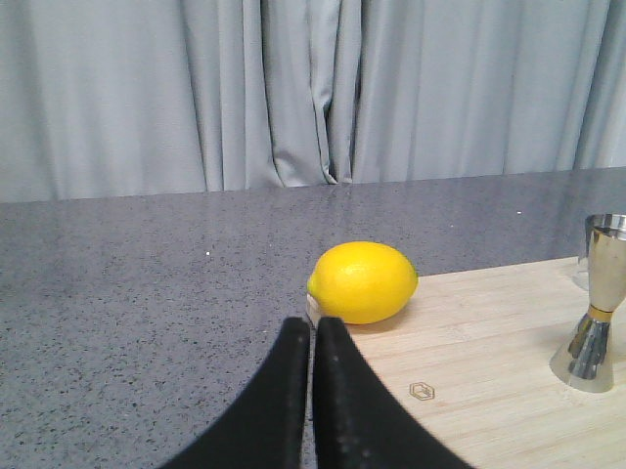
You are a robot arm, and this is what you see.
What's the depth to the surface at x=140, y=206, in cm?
64.7 centimeters
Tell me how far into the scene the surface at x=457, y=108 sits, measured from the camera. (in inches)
31.7 inches
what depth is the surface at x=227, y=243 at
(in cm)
55.7 centimeters
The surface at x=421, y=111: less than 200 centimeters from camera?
yes
